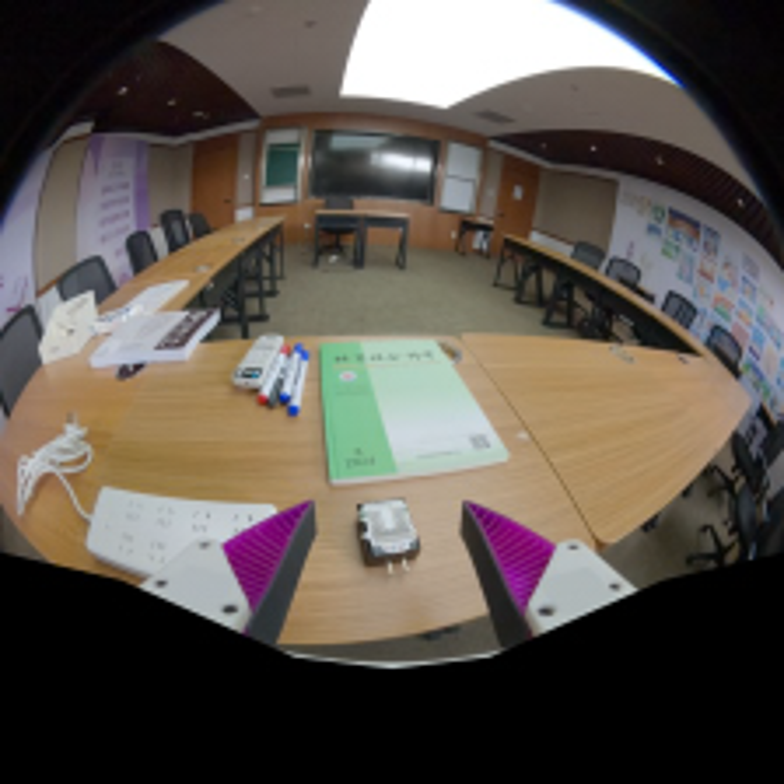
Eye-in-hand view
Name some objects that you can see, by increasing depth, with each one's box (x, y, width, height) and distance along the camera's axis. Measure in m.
1. green book: [318, 340, 190, 143], 0.395 m
2. white remote control: [231, 332, 53, 56], 0.398 m
3. black office chair: [161, 210, 28, 42], 1.795 m
4. black office chair: [189, 214, 25, 24], 2.375 m
5. black office chair: [578, 256, 62, 84], 2.420 m
6. black office chair: [542, 242, 64, 84], 3.443 m
7. wooden door: [192, 136, 46, 92], 3.538 m
8. large black screen: [312, 130, 126, 73], 4.176 m
9. wooden door: [490, 154, 49, 102], 4.977 m

